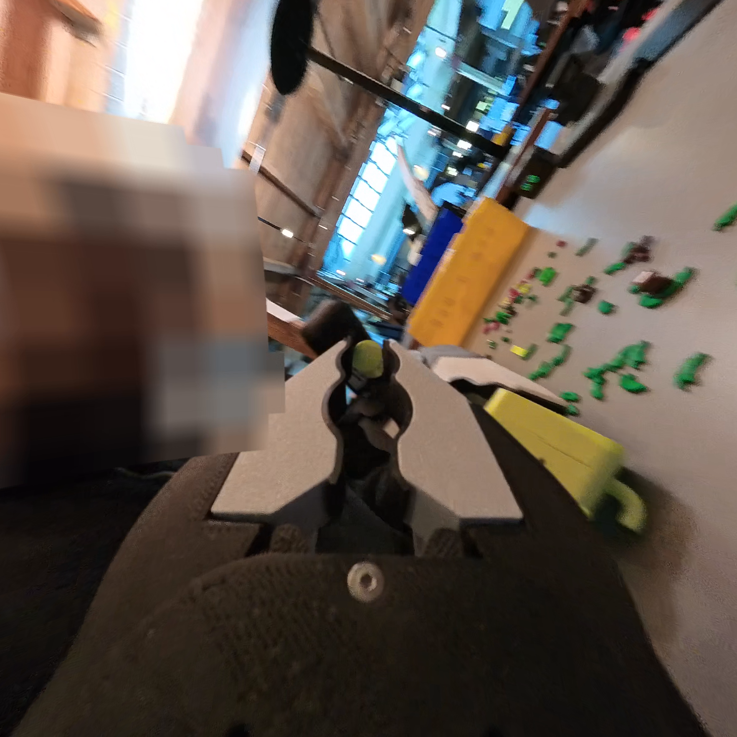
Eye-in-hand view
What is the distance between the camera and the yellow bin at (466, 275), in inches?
22.9
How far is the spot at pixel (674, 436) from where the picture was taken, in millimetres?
139
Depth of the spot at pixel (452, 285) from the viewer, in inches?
23.1
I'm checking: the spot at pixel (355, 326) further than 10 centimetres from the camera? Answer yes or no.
yes
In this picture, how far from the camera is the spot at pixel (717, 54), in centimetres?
26.3
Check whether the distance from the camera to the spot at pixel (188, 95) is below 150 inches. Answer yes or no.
yes
